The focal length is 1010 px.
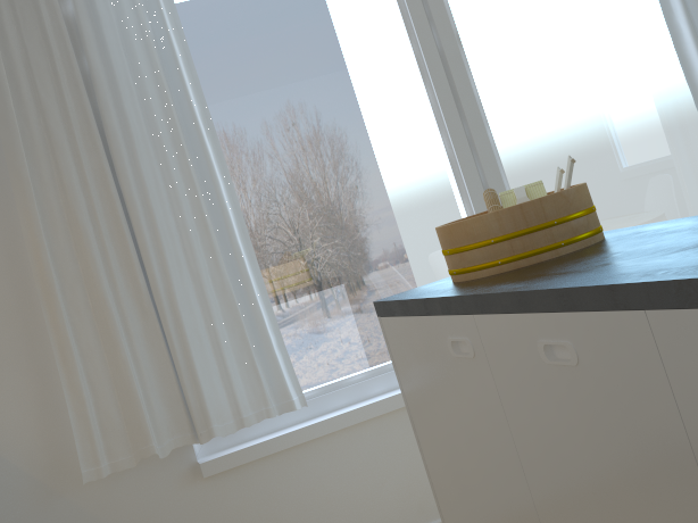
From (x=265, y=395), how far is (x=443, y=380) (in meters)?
1.24

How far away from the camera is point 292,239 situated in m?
3.74

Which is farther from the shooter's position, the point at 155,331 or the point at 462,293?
the point at 155,331

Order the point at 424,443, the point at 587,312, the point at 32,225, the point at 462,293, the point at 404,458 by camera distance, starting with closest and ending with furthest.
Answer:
the point at 587,312
the point at 462,293
the point at 424,443
the point at 32,225
the point at 404,458

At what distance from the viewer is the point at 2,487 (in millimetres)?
3311

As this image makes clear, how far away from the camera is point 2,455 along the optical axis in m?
3.31

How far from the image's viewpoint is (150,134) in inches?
135

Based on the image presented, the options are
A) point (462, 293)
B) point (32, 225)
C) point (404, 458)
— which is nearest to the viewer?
point (462, 293)

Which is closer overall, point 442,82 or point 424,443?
point 424,443

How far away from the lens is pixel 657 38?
425 cm

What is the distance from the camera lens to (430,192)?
12.8 ft

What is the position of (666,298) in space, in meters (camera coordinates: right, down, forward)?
(0.43, 0.05, 1.43)

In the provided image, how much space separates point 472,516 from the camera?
2.43 meters

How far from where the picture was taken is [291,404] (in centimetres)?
349

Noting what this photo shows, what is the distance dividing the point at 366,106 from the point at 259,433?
50.5 inches

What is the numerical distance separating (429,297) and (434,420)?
358 mm

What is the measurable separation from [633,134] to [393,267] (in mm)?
1175

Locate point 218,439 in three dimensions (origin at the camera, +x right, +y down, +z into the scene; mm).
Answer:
(-458, 618, 3584)

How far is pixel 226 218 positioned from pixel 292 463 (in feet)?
2.88

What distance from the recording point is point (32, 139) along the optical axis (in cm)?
334

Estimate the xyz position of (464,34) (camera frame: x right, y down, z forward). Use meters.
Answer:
(0.46, -0.90, 3.99)

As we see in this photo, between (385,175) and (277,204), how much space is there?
1.44 feet

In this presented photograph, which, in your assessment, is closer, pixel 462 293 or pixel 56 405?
pixel 462 293
